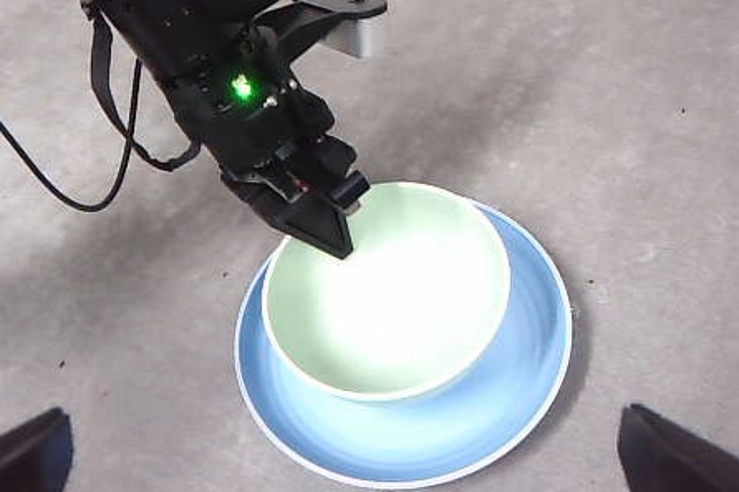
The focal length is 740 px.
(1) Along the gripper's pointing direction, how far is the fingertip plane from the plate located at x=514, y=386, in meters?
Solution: 0.265 m.
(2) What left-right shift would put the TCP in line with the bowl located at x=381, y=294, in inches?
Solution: 0.9 in to the right.
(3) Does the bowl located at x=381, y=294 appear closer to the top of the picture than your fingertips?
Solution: Yes.
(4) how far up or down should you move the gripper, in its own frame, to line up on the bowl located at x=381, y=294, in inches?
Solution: 4.6 in down.
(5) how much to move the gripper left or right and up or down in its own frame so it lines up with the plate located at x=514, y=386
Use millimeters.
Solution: 97 mm to the right, 155 mm down.
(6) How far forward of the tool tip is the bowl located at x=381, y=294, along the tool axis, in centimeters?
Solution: 31.1 cm.
